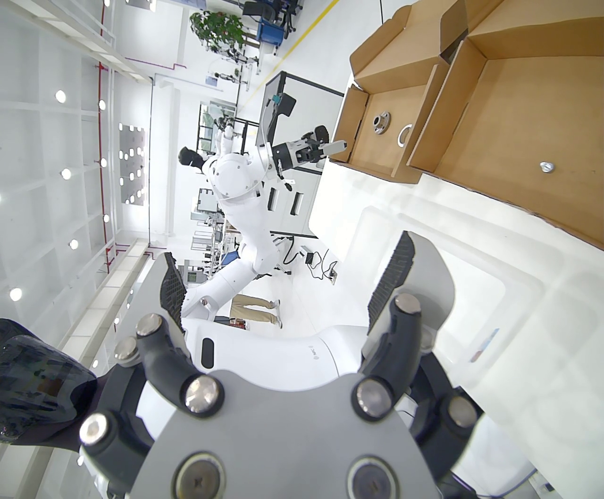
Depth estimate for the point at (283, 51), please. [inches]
158 in.
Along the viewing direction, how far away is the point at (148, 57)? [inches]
175 in or so.
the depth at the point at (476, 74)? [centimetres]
Its depth is about 35 cm.
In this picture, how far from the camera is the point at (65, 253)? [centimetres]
It's 411 cm away.
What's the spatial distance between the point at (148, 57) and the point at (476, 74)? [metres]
roughly 6.32 m
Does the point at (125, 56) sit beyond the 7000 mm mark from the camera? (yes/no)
No.
